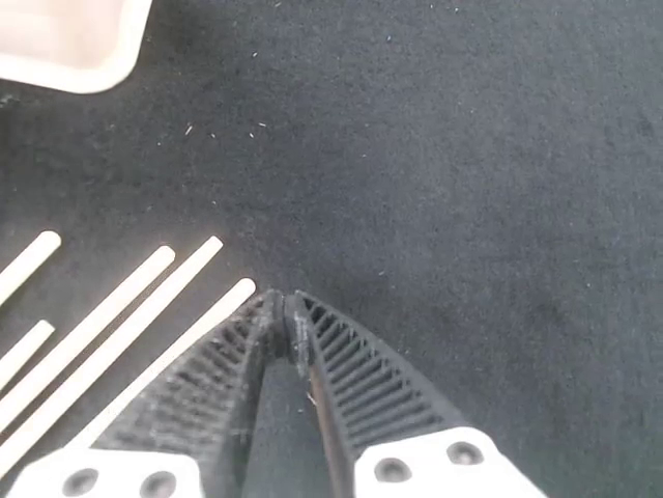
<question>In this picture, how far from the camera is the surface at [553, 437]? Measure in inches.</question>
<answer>6.4 inches.</answer>
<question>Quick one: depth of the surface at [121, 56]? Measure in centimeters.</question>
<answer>16.5 centimeters.</answer>
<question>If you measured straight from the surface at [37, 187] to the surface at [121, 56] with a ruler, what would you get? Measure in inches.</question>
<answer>2.1 inches.</answer>
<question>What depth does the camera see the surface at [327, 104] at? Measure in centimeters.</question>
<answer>17.9 centimeters.</answer>
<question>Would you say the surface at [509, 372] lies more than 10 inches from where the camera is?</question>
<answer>No.</answer>
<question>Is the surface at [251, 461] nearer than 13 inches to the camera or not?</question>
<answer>Yes.</answer>
